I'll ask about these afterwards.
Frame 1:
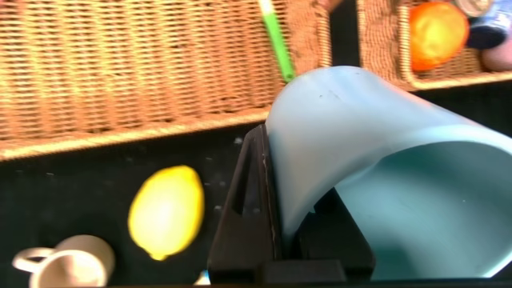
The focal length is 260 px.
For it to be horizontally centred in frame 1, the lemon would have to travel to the right.
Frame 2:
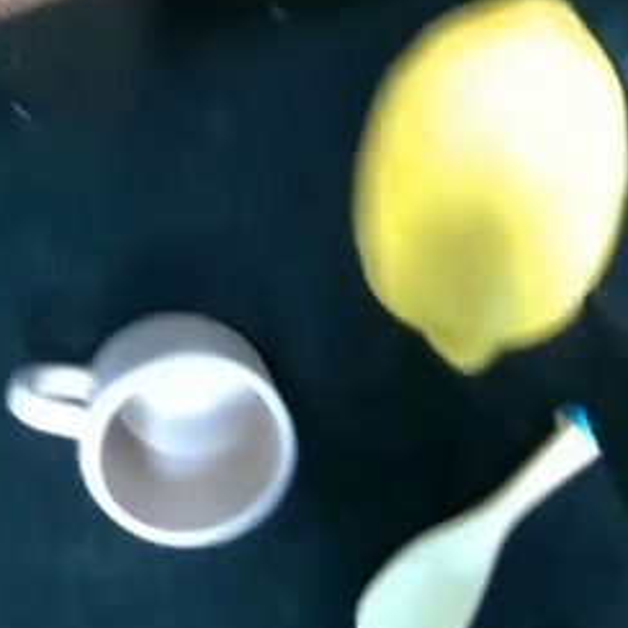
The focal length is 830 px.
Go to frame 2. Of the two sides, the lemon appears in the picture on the right.
